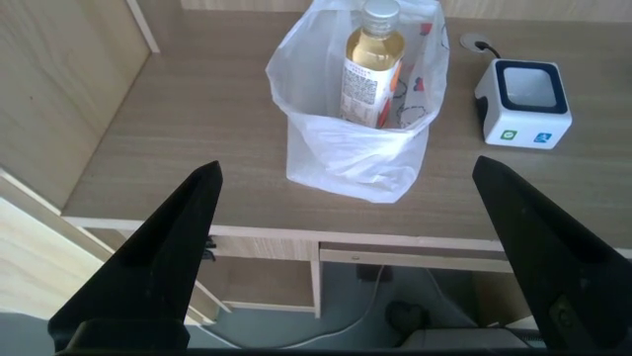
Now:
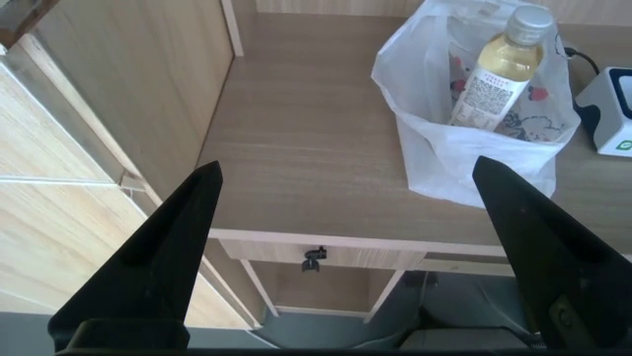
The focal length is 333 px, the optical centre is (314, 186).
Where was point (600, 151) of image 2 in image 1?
[488, 141]
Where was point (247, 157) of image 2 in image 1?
[142, 150]
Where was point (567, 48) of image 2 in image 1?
[480, 42]
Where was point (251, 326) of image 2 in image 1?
[198, 322]
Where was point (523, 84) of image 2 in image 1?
[386, 73]
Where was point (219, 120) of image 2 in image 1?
[123, 114]
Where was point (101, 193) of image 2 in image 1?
out of view
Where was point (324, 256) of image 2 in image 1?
[213, 245]
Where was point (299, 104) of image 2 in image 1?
[205, 98]
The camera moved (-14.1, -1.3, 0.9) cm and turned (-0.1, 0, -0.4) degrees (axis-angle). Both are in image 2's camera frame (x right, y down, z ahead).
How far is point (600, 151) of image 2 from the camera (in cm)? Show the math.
In image 1: (488, 141)
Lens distortion: small
Without the rotation = (488, 141) rotated by (0.1, 0, 0.4) degrees = (488, 142)
Shift in x = 488 - 600 = -112 px
Pixels from centre = 488 - 314 = 174 px
Depth = (focal length * move right - pixels from centre * move ahead) / shift = (333 * (-14.1) - 174 * 0.9) / (-112) = (-4695.3 - 156.6) / (-112) = -4851.9 / (-112) = 43.3 cm
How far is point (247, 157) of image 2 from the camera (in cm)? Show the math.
In image 1: (142, 150)
Lens distortion: small
Without the rotation = (142, 150) rotated by (0.1, 0, 0.4) degrees = (142, 148)
Shift in x = 142 - 247 = -105 px
Pixels from centre = 142 - 314 = -172 px
Depth = (focal length * move right - pixels from centre * move ahead) / shift = (333 * (-14.1) - (-172) * 0.9) / (-105) = (-4695.3 - (-154.8)) / (-105) = -4540.5 / (-105) = 43.2 cm
